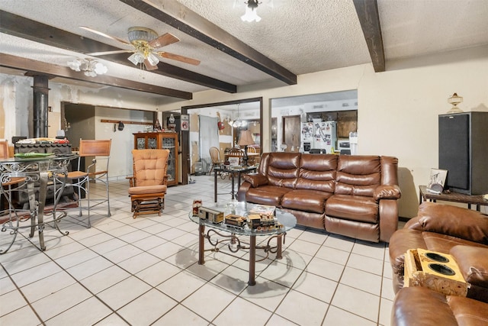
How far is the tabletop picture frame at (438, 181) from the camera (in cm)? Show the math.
Edge pixels: (440, 169), (434, 193)
Physical size: about 29.1 cm
Apparent size = sqrt((440 - 434)^2 + (193 - 169)^2) = 25 px
Focal length: about 230 px
Distance = focal length * physical size / apparent size = 230 * 29.1 / 25 = 267.7 cm
